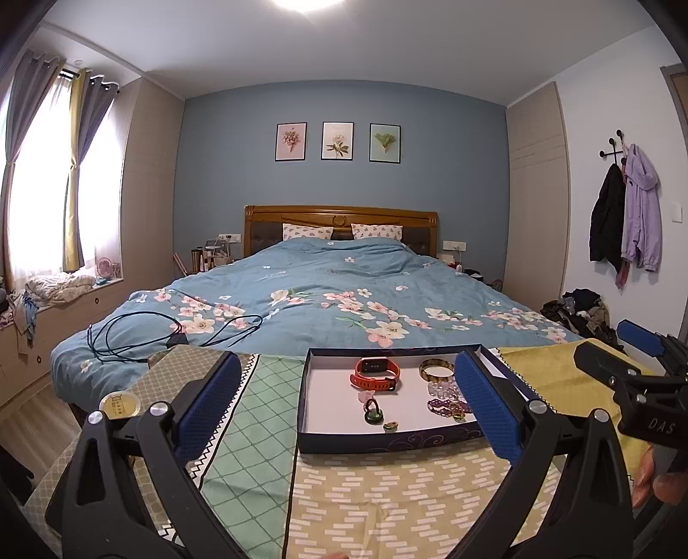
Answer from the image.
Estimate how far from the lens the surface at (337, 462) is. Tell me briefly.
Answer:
The camera is 0.2 m from the surface at (337, 462).
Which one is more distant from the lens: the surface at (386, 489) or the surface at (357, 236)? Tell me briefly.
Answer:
The surface at (357, 236) is more distant.
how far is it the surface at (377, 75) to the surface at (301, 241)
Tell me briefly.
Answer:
About 1.8 m apart.
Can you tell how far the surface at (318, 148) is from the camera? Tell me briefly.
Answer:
It's 2.3 m away.
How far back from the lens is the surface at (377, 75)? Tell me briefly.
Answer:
The depth is 2.0 m.
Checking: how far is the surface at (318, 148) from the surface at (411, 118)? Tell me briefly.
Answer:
1.0 m
